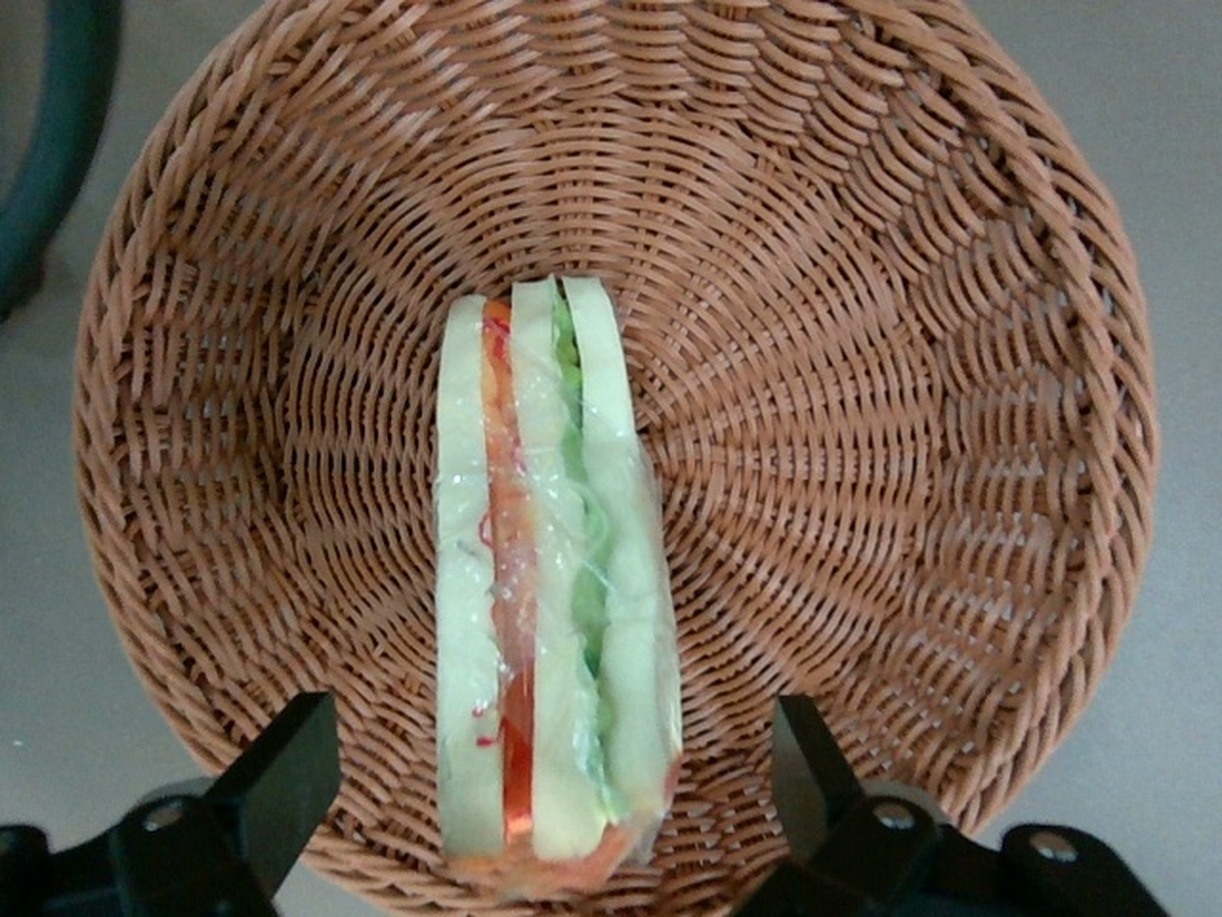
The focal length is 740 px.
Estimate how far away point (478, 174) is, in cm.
23.0
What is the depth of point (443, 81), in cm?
21.4
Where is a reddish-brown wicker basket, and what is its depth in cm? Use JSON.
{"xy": [917, 383], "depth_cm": 22.6}
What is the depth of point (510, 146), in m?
0.229
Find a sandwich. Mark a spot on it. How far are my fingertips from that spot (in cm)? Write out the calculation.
Where the fingertips would meet: at (561, 705), depth ≈ 16.3 cm
Sandwich: at (545, 612), depth ≈ 15.5 cm
Forward = object depth − fingertip depth = 15.5 − 16.3 = -0.8 cm
Right of the fingertips ≈ -0.3 cm
Down from the fingertips ≈ -2.2 cm
Total distance = √(forward² + right² + down²) = √((-0.8)² + (-0.3)² + (-2.2)²) = 2.4 cm
